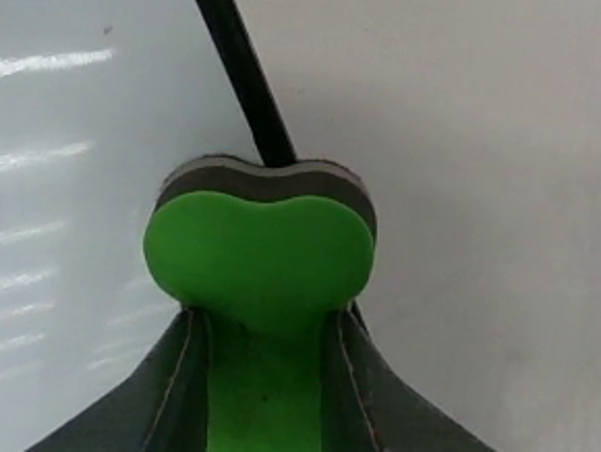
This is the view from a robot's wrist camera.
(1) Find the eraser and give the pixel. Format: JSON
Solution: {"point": [264, 293]}
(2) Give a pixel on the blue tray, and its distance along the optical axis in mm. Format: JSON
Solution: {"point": null, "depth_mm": null}
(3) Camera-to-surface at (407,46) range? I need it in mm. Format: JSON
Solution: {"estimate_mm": 297}
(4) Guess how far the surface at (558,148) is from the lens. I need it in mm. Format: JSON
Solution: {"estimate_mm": 277}
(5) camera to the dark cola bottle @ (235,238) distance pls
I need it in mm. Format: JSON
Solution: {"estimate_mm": null}
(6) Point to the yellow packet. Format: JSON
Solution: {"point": null}
